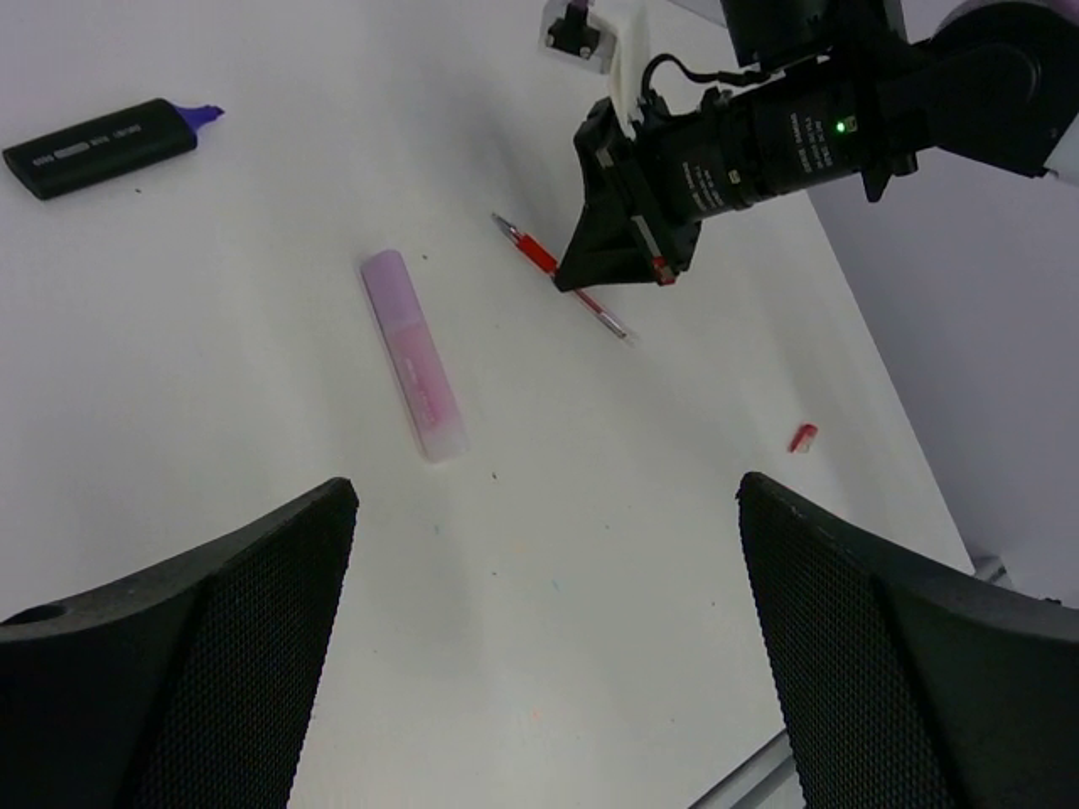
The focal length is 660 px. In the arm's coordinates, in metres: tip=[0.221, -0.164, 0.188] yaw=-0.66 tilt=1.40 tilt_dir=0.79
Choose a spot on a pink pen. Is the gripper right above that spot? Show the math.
Pink pen: pixel (410, 356)
Going straight down, the gripper lands at: (292, 612)
Error right in the image ~ 0.032 m
Error up in the image ~ 0.131 m
Image right, in the arm's axes = (cos(yaw), sin(yaw)) = (cos(-0.66), sin(-0.66)) = (0.790, -0.613)
Image up, in the arm's axes = (-sin(yaw), cos(yaw)) = (0.613, 0.790)
Move = error right * image right + error up * image up = 0.032 * (0.790, -0.613) + 0.131 * (0.613, 0.790) = (0.106, 0.084) m
Goal = tip + move = (0.221, -0.164) + (0.106, 0.084) = (0.327, -0.080) m
Distance to move = sqrt(0.106**2 + 0.084**2) = 0.135 m
Lined up (within 0.02 m)? 0.135 >= 0.02, so no
